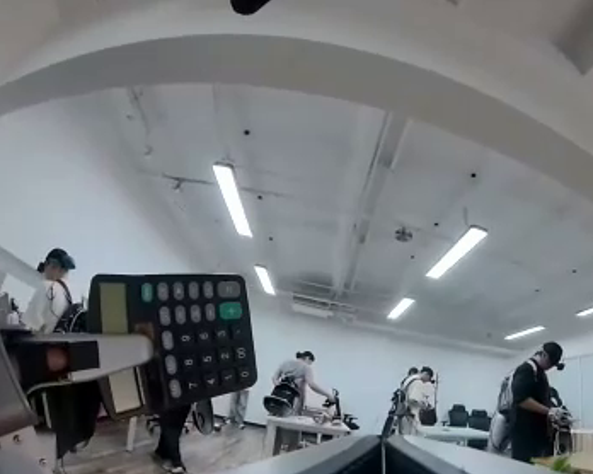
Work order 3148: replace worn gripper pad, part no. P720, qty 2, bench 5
(1) In this image, is the point at <326, 86> over 2 m away from the camera? Yes or no?
Solution: No
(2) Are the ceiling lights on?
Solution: Yes, they are lit.
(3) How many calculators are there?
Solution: One.
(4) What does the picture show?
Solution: A gripper holds a dark calculator in a bright white room where several people stand working near tables.
(5) Let me know the depth of the calculator at <174, 336>. Report lengths in meters.
Solution: 0.2
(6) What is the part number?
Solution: P720
(7) So how far is the point at <428, 173> from the point at <430, 135> in meters?
Solution: 0.5
